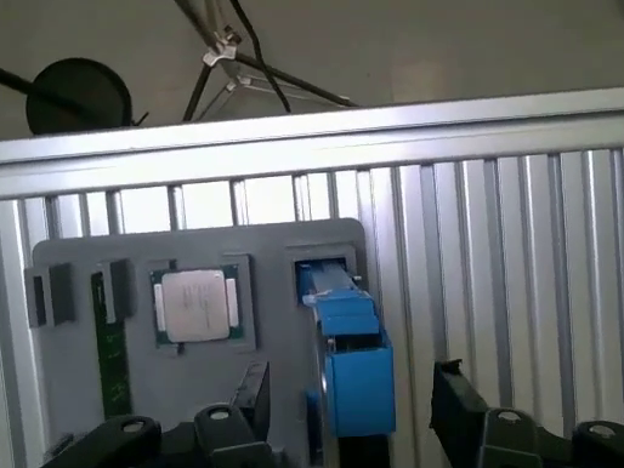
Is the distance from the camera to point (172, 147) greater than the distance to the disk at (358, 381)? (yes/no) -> Yes.
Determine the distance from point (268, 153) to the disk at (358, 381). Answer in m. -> 0.185m
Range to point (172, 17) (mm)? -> Close to 1097mm.
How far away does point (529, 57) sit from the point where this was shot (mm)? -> Looks like 1106mm.
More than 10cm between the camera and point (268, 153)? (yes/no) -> Yes.
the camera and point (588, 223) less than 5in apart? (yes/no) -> No.
